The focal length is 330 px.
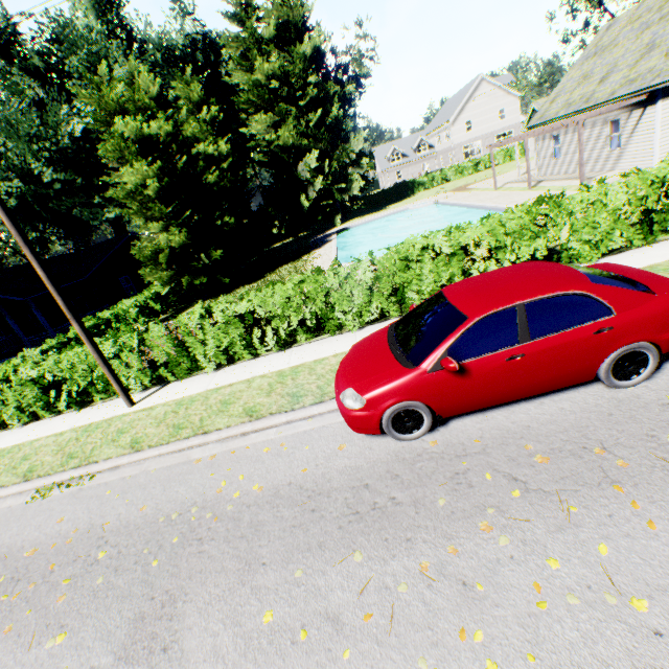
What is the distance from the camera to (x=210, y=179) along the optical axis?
26125mm

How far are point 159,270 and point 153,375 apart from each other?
40.9 ft

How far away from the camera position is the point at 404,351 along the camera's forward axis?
16.4ft

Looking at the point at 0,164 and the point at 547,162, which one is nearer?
the point at 547,162

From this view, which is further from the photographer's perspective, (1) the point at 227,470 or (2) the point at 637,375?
(1) the point at 227,470

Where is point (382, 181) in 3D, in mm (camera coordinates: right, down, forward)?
(9624, -30988, 67688)

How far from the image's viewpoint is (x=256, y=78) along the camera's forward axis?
32.5 m

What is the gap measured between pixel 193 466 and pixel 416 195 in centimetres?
4390

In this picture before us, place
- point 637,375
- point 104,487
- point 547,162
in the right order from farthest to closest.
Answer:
point 547,162
point 104,487
point 637,375

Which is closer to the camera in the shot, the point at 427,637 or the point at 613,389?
the point at 427,637

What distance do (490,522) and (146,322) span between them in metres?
18.7

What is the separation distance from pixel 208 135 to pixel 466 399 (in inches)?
1321

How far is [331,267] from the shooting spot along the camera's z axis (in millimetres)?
9203

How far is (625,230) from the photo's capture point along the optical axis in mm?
8008

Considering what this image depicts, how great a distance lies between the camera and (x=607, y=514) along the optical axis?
10.6 ft

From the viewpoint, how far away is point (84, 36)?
1109 inches

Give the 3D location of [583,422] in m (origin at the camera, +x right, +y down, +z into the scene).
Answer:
(3.18, 1.13, 4.27)

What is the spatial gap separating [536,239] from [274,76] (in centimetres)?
3495

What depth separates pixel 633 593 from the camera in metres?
2.67

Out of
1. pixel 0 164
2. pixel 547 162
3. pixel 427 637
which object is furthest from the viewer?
pixel 0 164

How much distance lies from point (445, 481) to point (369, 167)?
40.8 metres

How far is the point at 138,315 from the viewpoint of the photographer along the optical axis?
698 inches

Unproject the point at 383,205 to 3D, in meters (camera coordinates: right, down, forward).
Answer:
(6.65, -17.66, 45.75)
